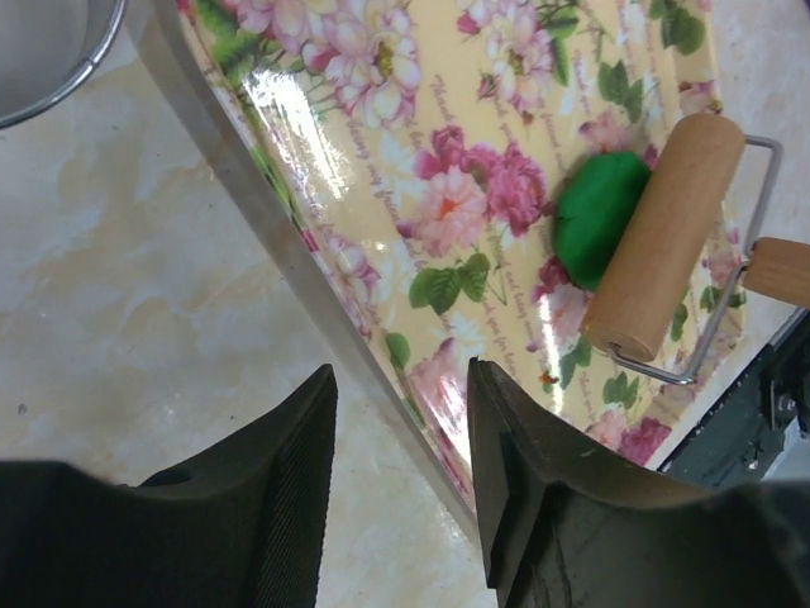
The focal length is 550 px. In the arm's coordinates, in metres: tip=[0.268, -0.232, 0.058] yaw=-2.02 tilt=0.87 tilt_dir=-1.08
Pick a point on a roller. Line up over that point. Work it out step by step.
Roller: at (663, 234)
Where the gripper would land: (337, 341)
Error right in the picture ≈ 0.124 m
Error up in the picture ≈ 0.032 m
Picture right, in the arm's axes = (cos(yaw), sin(yaw)) = (cos(-2.02), sin(-2.02)) = (-0.434, -0.901)
Picture up, in the arm's axes = (-sin(yaw), cos(yaw)) = (0.901, -0.434)
Move = error right · picture right + error up · picture up = 0.124 · (-0.434, -0.901) + 0.032 · (0.901, -0.434) = (-0.025, -0.126) m
New position = tip + move = (0.268, -0.232) + (-0.025, -0.126) = (0.243, -0.358) m
Distance to move = √((-0.025)² + (-0.126)²) = 0.128 m
Already lined up (within 0.02 m)? 0.128 ≥ 0.02, so no
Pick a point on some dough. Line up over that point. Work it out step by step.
Dough: at (598, 215)
Where the gripper would land: (337, 341)
Error right in the picture ≈ 0.116 m
Error up in the picture ≈ 0.039 m
Picture right, in the arm's axes = (cos(yaw), sin(yaw)) = (cos(-2.02), sin(-2.02)) = (-0.434, -0.901)
Picture up, in the arm's axes = (-sin(yaw), cos(yaw)) = (0.901, -0.434)
Move = error right · picture right + error up · picture up = 0.116 · (-0.434, -0.901) + 0.039 · (0.901, -0.434) = (-0.015, -0.121) m
New position = tip + move = (0.268, -0.232) + (-0.015, -0.121) = (0.253, -0.353) m
Distance to move = √((-0.015)² + (-0.121)²) = 0.122 m
Already lined up (within 0.02 m)? 0.122 ≥ 0.02, so no
